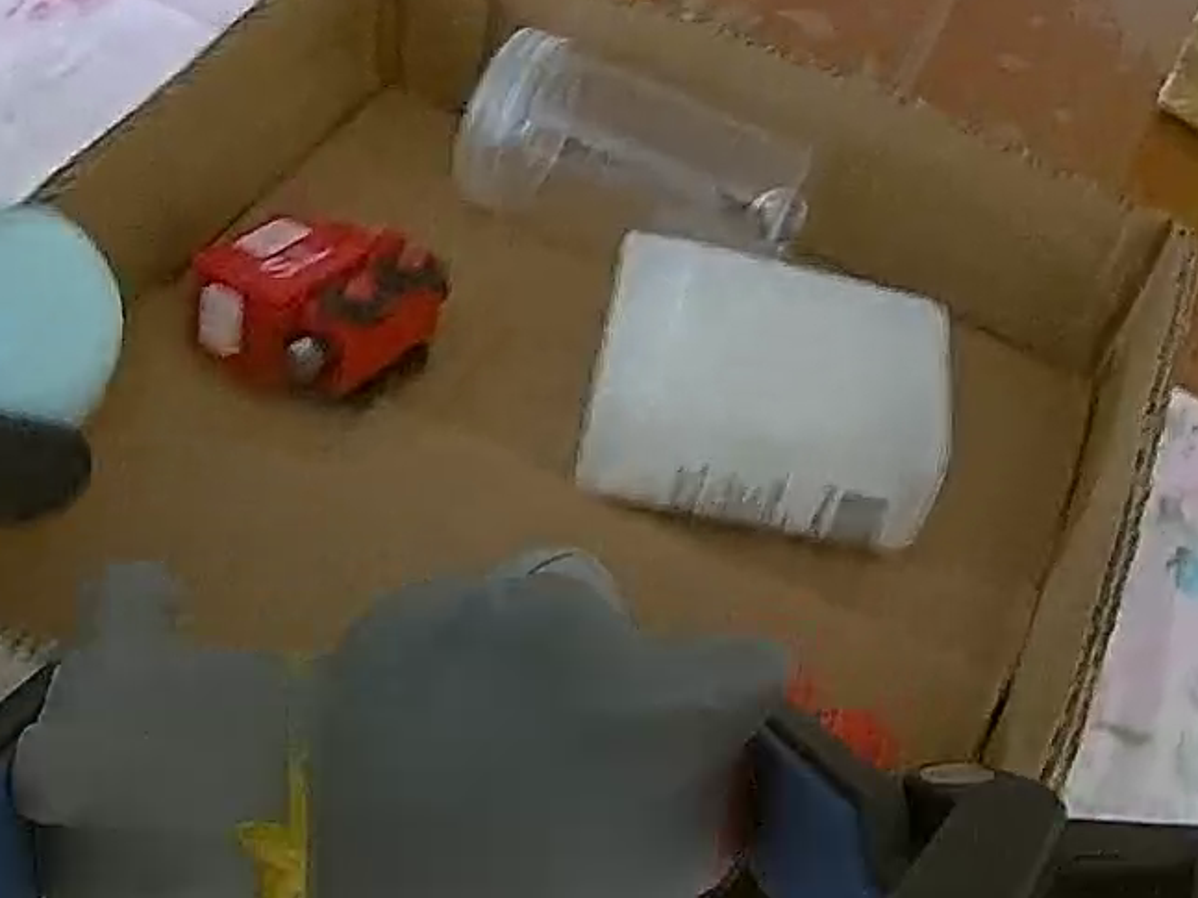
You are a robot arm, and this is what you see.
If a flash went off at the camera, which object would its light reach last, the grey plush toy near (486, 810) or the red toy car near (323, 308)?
the red toy car
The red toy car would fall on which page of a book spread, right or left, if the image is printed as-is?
left
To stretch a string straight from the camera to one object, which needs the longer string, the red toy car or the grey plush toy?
the red toy car
